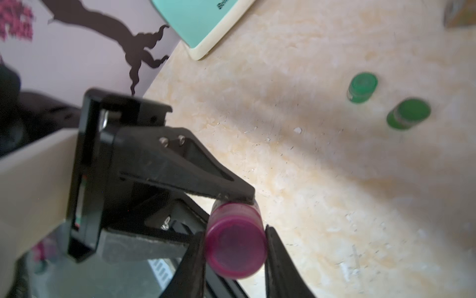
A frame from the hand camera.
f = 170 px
[request] If the arm picks up the green jar located at (364, 83) and sets it down on the magenta paint jar located at (235, 237), is its sideways motion in the image leftward?
[reply] Yes
[request] To correct an aim that landed on the magenta paint jar located at (235, 237) when the green jar located at (364, 83) was the target, which way in the image should it move, right or left?
[reply] Right
[request] To stretch a string straight from the camera to one object, which needs the shorter string, the green jar located at (364, 83) or the magenta paint jar located at (235, 237)?
[reply] The magenta paint jar
